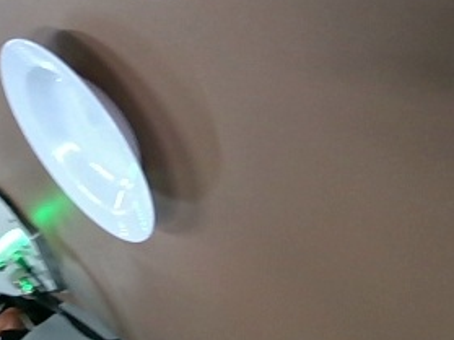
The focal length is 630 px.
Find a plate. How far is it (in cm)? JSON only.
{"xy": [80, 135], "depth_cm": 62.7}
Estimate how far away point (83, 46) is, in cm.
53.2
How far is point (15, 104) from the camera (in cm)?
64.0
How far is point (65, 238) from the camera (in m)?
0.939
